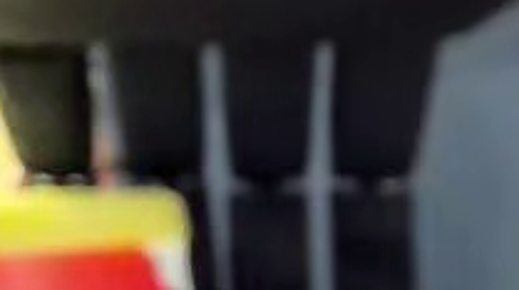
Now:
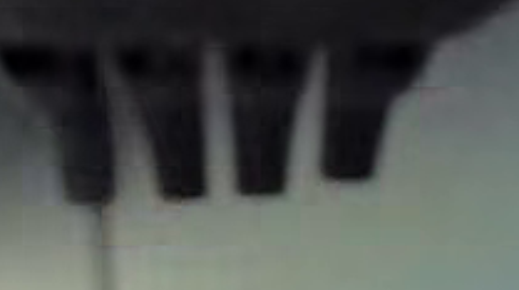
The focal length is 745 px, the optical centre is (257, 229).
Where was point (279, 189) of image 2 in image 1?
on the gripper
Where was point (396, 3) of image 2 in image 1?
on the gripper
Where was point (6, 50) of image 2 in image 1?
on the gripper
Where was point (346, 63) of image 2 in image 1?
on the gripper
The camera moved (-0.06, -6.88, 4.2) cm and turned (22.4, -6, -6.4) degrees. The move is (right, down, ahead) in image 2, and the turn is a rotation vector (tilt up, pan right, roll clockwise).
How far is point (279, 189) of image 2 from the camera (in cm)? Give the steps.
Match in image 1: it moves with the camera, so can't triangulate
Depth by eye ≈ 12.2 cm
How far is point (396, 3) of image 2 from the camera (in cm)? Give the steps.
Match in image 1: it moves with the camera, so can't triangulate
Depth by eye ≈ 6.5 cm
